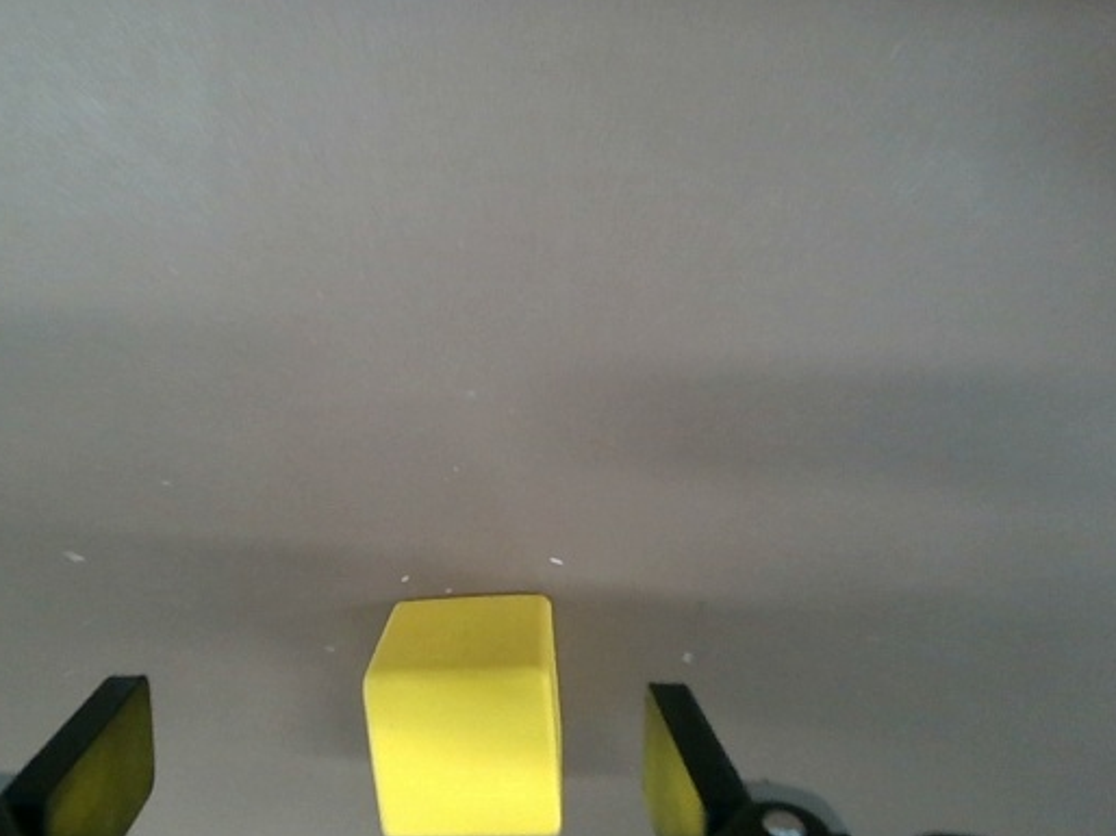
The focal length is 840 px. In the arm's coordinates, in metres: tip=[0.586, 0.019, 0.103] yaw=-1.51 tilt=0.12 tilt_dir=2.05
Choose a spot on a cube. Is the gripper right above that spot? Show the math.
Cube: at (463, 745)
Where the gripper would land: (456, 540)
Offset right in the image ≈ 0.007 m
Offset up in the image ≈ -0.038 m
Image right, in the arm's axes = (cos(yaw), sin(yaw)) = (cos(-1.51), sin(-1.51)) = (0.061, -0.998)
Image up, in the arm's axes = (-sin(yaw), cos(yaw)) = (0.998, 0.061)
Move = offset right × image right + offset up × image up = 0.007 × (0.061, -0.998) + (-0.038) × (0.998, 0.061) = (-0.037, -0.009) m
New position = tip + move = (0.586, 0.019) + (-0.037, -0.009) = (0.549, 0.010) m
Length of the move = √((-0.037)² + (-0.009)²) = 0.038 m
Lined up (within 0.02 m)? 0.038 ≥ 0.02, so no
